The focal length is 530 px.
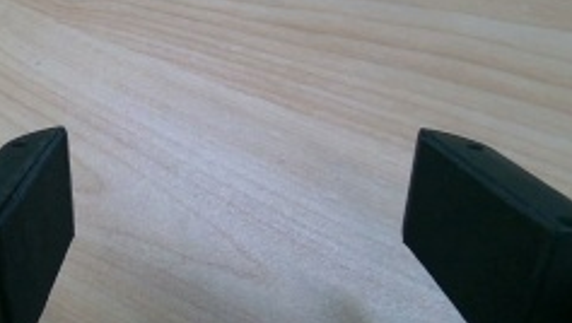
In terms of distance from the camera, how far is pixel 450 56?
0.559 feet

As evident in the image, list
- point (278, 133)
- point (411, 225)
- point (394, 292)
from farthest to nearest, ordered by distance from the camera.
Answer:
point (278, 133) > point (394, 292) > point (411, 225)

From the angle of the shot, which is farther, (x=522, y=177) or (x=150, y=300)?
(x=150, y=300)

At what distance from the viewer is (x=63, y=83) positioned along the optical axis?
15.4 cm

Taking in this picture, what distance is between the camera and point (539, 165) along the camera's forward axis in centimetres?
15.1

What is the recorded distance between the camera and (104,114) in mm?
148

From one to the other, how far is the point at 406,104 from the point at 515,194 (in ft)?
0.267

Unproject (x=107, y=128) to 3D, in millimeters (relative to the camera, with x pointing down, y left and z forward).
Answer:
(-9, 52, 146)

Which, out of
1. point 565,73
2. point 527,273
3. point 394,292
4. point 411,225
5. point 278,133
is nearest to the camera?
point 527,273

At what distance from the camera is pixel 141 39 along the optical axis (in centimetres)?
16.5

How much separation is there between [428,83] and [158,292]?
0.326 ft

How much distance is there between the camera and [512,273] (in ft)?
0.256

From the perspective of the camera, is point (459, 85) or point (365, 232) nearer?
point (365, 232)

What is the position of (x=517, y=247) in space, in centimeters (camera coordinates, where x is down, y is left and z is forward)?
(1.2, -3.1, 7.7)

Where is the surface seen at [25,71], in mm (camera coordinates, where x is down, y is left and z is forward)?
(-29, 83, 155)

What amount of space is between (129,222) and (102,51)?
0.063 m

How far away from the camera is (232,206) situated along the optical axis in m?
0.136

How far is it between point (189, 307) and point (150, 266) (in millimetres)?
14

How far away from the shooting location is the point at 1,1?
0.172 meters

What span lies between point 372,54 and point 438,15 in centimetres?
2.9

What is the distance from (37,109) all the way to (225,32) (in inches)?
2.54

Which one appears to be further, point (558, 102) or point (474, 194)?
point (558, 102)

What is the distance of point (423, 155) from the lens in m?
0.098
